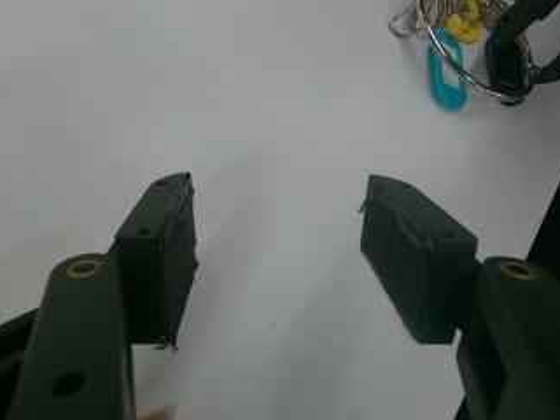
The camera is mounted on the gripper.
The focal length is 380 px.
the surface at (130, 62) z distance from camera ... 0.161 m.
the surface at (98, 175) depth ... 0.143 m.
sensor-to-surface at (107, 51) distance ... 0.160 m.
distance from the surface at (377, 371) to the surface at (350, 161) ... 0.090 m.
Euclidean distance the surface at (273, 231) to the surface at (98, 175) ... 0.073 m.
the surface at (207, 214) distance from lens ... 0.152 m.
